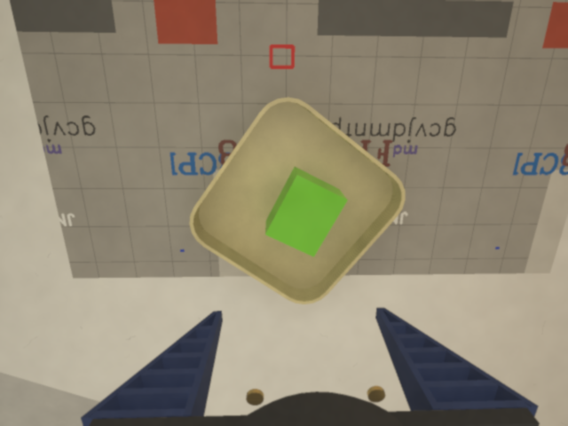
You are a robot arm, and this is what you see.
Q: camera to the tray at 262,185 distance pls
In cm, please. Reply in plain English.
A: Roughly 27.2 centimeters from the viewpoint.
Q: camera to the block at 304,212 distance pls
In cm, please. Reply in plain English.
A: Roughly 24.6 centimeters from the viewpoint.
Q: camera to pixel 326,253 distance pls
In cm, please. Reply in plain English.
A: Roughly 29.4 centimeters from the viewpoint.
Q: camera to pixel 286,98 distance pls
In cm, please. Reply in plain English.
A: Roughly 23.2 centimeters from the viewpoint.
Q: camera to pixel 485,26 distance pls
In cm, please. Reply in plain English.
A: Roughly 24.2 centimeters from the viewpoint.
